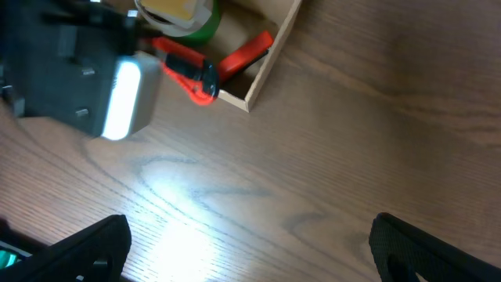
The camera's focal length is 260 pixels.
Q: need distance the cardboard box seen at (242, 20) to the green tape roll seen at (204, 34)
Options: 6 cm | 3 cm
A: 6 cm
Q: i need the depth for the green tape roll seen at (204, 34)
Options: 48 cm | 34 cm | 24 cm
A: 34 cm
